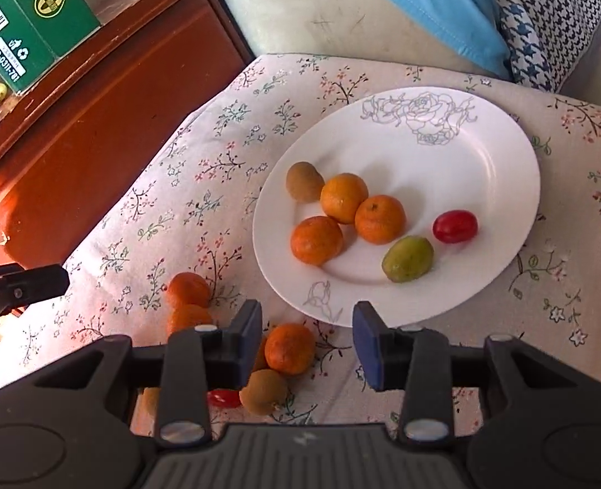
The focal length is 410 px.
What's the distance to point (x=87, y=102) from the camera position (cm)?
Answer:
38.9 centimeters
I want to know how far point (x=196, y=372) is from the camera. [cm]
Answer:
7.8 centimeters
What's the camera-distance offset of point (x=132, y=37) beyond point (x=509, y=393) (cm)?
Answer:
32.7 centimeters
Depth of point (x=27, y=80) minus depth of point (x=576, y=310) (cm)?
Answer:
13.7 centimeters
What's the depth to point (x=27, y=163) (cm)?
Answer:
36.9 centimeters
